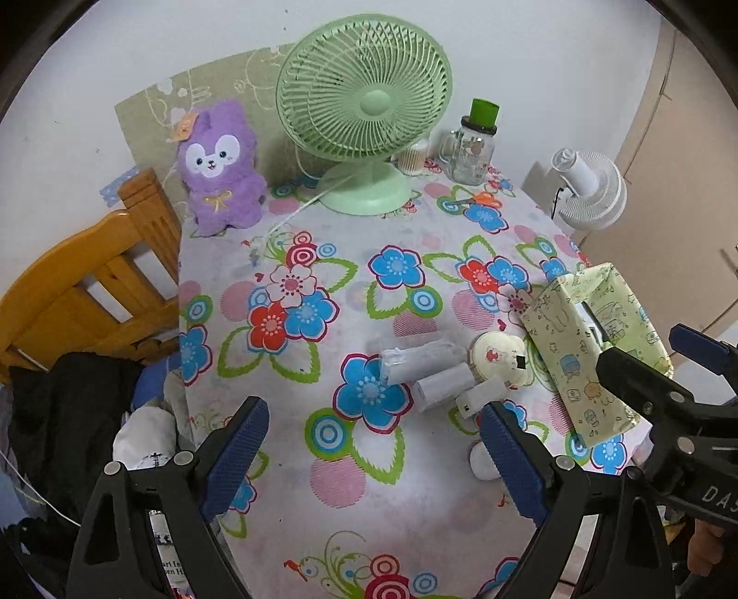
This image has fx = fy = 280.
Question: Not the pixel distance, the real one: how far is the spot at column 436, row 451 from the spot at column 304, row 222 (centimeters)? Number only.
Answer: 39.1

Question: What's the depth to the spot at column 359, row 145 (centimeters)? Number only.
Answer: 30.8

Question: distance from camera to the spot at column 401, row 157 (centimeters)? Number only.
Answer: 50.7

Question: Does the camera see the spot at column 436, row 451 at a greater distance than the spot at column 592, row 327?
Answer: no

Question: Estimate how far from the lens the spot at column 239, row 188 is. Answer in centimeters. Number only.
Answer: 37.6

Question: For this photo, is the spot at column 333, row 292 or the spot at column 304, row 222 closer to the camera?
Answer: spot at column 333, row 292

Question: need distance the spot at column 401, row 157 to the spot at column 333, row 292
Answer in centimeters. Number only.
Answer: 34.4

